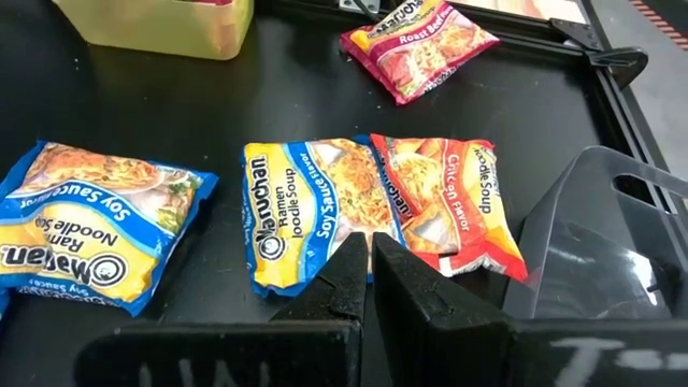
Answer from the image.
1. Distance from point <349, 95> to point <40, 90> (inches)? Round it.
12 inches
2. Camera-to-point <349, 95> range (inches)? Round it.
15 inches or so.
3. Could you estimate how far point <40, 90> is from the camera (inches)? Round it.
13 inches from the camera.
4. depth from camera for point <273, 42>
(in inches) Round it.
16 inches.
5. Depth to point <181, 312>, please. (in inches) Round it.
I'd say 9 inches.
